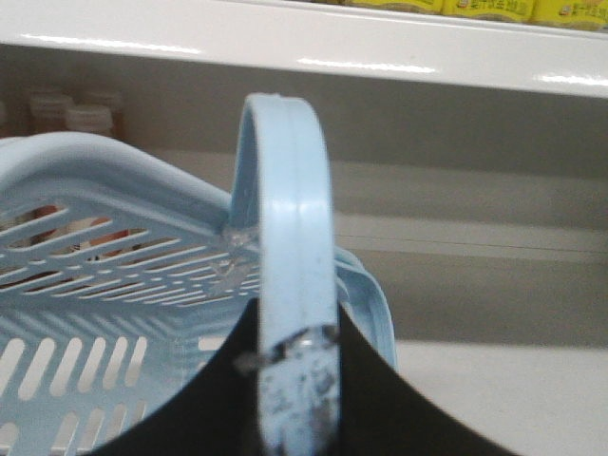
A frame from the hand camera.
The surface at [346, 296] or the slotted basket seen at [114, 284]: which one is farther away from the camera? Tell me briefly. The surface at [346, 296] is more distant.
How far apart, point to point, are the surface at [199, 433] and the surface at [134, 296]? Tell me briefly. Somewhere around 22.3cm.
Depth comparison between the surface at [199, 433] and the surface at [579, 298]: which is farther? Tell me briefly. The surface at [579, 298] sits farther back.
What's the camera's distance to the surface at [506, 300]? Tell me briefly. That's 57.8cm.
